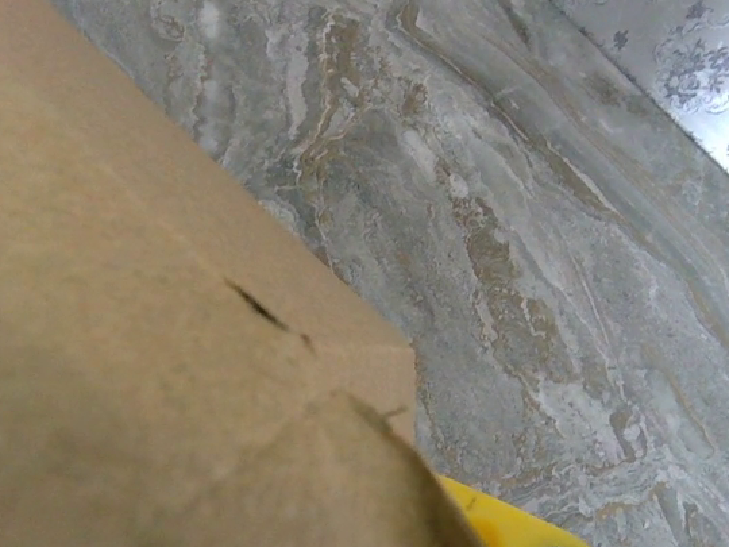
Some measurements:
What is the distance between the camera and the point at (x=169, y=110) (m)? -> ~0.30 m
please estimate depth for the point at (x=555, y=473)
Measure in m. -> ~0.25 m
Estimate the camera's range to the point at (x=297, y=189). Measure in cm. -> ~29 cm
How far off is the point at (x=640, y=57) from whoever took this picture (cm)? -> ~39 cm
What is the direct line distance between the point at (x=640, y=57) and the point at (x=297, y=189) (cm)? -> ~28 cm
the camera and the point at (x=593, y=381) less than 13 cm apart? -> nope
